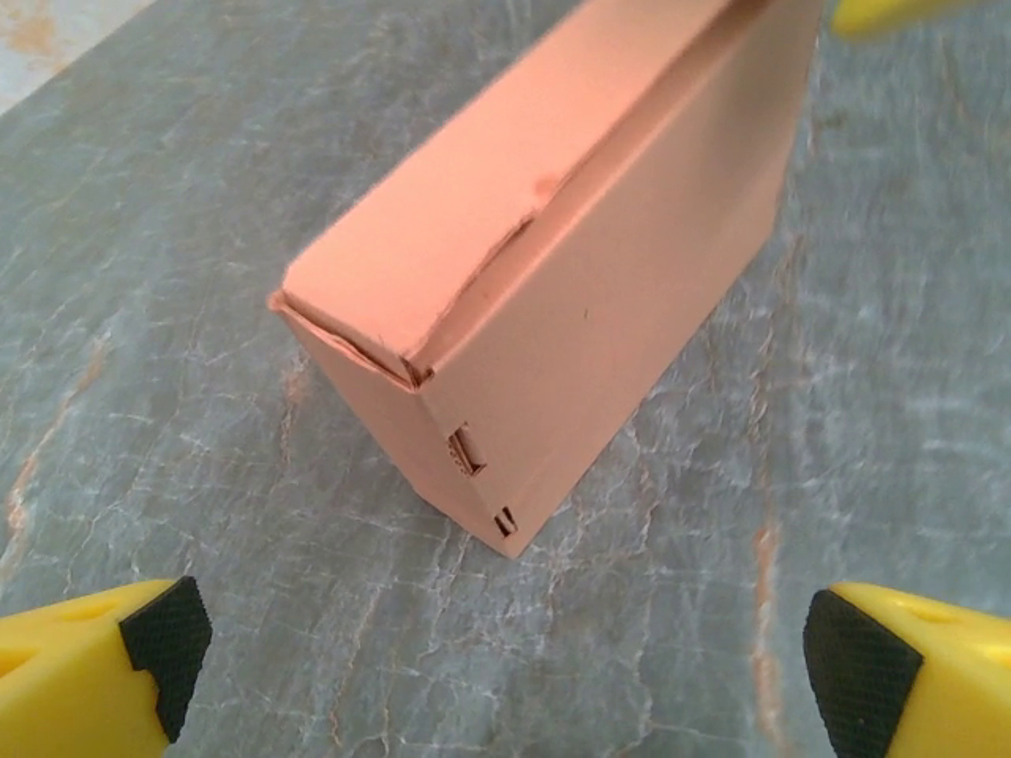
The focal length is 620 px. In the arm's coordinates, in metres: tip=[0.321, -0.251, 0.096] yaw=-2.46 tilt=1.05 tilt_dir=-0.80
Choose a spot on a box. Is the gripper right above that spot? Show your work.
Box: at (499, 300)
Going straight down, the gripper lands at: (564, 687)
Offset right in the picture ≈ 0.003 m
Offset up in the picture ≈ 0.047 m
Picture right, in the arm's axes = (cos(yaw), sin(yaw)) = (cos(-2.46), sin(-2.46)) = (-0.777, -0.630)
Picture up, in the arm's axes = (-sin(yaw), cos(yaw)) = (0.630, -0.777)
Move = offset right × picture right + offset up × picture up = 0.003 × (-0.777, -0.630) + 0.047 × (0.630, -0.777) = (0.027, -0.038) m
Goal = tip + move = (0.321, -0.251) + (0.027, -0.038) = (0.348, -0.289) m
Length of the move = √(0.027² + (-0.038)²) = 0.047 m
Lined up (within 0.02 m)? 0.047 ≥ 0.02, so no
